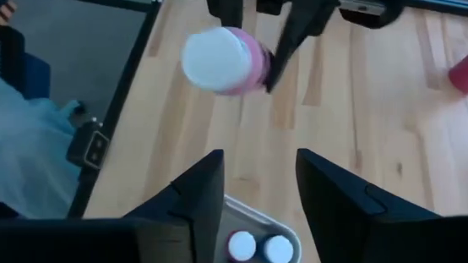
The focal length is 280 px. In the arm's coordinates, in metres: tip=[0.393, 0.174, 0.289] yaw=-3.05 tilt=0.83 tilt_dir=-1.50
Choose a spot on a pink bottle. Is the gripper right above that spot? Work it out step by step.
Pink bottle: at (224, 59)
Where the gripper would land: (244, 227)
Error right in the image ≈ -0.017 m
Error up in the image ≈ 0.041 m
Image right, in the arm's axes = (cos(yaw), sin(yaw)) = (cos(-3.05), sin(-3.05)) = (-0.996, -0.091)
Image up, in the arm's axes = (-sin(yaw), cos(yaw)) = (0.091, -0.996)
Move = error right × image right + error up × image up = -0.017 × (-0.996, -0.091) + 0.041 × (0.091, -0.996) = (0.021, -0.039) m
Target = tip + move = (0.393, 0.174) + (0.021, -0.039) = (0.414, 0.135) m
Length of the move = √(0.021² + (-0.039)²) = 0.044 m
Lined up (within 0.02 m)? 0.044 ≥ 0.02, so no
